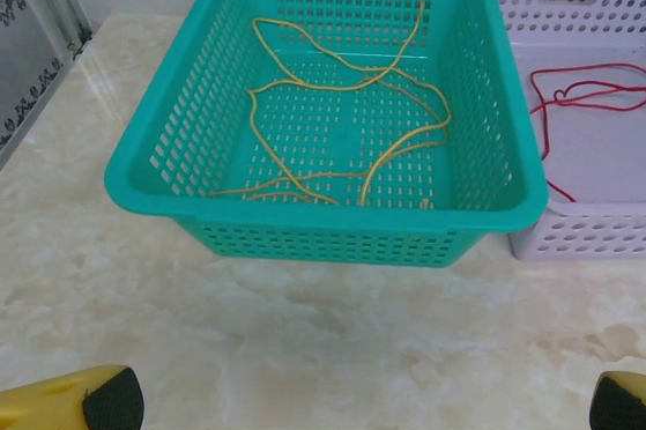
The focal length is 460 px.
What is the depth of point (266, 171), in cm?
40.7
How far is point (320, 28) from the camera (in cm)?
50.3
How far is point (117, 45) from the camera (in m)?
0.528
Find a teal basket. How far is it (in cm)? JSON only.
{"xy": [188, 146], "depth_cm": 34.0}
